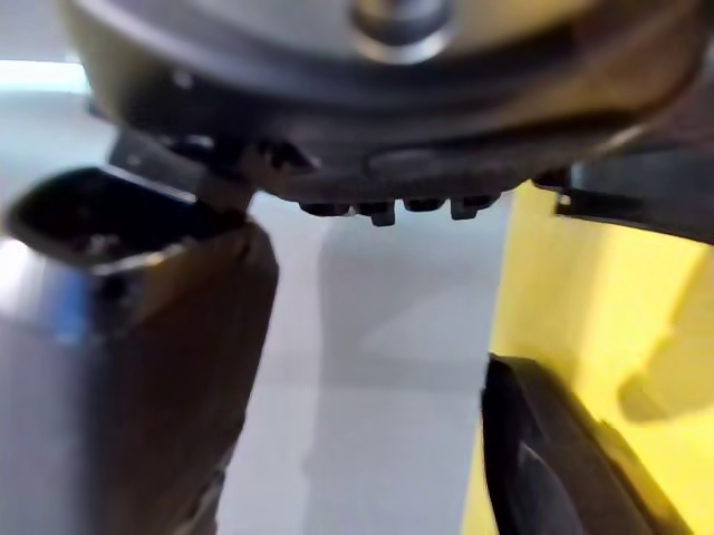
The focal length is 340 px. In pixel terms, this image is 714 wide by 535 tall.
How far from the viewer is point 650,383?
13.3 cm

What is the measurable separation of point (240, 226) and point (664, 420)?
162 mm

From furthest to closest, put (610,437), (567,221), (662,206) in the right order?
1. (567,221)
2. (610,437)
3. (662,206)

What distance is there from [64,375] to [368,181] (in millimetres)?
55

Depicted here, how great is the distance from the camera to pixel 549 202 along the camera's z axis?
22.9 cm

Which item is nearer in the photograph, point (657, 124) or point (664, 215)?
point (657, 124)

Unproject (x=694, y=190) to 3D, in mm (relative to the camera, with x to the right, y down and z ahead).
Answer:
(95, -25, 96)

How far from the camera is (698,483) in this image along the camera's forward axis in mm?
108

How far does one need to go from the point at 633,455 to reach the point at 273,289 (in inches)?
6.10

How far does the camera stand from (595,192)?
127mm

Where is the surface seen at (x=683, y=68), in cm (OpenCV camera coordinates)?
(4.8, -3.2, 5.0)

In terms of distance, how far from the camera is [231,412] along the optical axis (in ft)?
0.205

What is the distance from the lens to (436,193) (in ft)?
0.244

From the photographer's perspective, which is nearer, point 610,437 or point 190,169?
point 190,169

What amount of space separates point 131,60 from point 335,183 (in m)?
0.035

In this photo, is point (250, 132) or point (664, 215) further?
point (664, 215)

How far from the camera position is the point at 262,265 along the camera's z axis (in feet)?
0.206

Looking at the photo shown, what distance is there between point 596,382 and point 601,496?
5.6 cm

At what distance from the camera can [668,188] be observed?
102mm

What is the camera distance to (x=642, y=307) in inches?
5.57

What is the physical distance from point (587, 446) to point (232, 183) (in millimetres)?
169

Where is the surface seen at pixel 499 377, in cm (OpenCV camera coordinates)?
(7.8, 6.0, 19.8)

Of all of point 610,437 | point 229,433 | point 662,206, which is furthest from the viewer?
point 610,437
